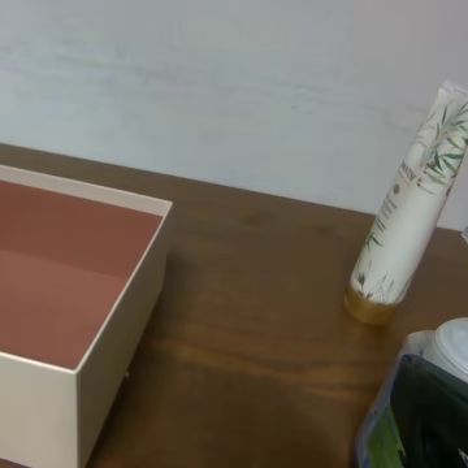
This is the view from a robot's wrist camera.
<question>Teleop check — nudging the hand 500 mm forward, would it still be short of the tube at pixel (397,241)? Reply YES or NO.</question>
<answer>NO</answer>
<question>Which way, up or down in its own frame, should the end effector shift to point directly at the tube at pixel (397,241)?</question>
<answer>down</answer>
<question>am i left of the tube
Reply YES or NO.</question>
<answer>YES</answer>
